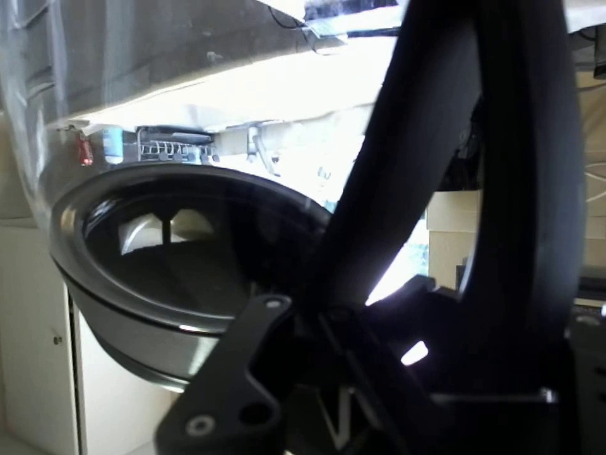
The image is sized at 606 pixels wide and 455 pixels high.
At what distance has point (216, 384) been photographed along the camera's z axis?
3.72 inches

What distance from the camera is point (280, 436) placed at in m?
0.087

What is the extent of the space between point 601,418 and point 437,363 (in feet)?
0.095

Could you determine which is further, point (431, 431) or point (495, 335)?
point (495, 335)

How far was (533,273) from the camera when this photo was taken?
0.293 feet

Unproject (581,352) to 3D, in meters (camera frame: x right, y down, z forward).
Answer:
(0.057, 0.026, 0.092)

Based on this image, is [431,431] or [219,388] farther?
[219,388]

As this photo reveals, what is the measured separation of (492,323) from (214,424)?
0.059 metres

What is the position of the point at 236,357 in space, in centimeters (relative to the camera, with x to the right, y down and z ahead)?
(-1.4, 2.9, 10.2)

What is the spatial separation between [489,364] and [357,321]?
33mm

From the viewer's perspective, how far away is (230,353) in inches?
4.09

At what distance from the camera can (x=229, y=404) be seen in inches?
3.51

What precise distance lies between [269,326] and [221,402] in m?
0.027

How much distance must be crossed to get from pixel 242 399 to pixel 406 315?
51mm

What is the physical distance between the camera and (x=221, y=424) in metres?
0.085

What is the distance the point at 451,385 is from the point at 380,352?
19mm

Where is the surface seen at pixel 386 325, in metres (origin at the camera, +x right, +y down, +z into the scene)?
(0.022, 0.026, 0.123)

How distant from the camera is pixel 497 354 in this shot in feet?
0.315

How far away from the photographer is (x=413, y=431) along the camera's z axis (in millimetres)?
74

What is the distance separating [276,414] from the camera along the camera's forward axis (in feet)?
0.287
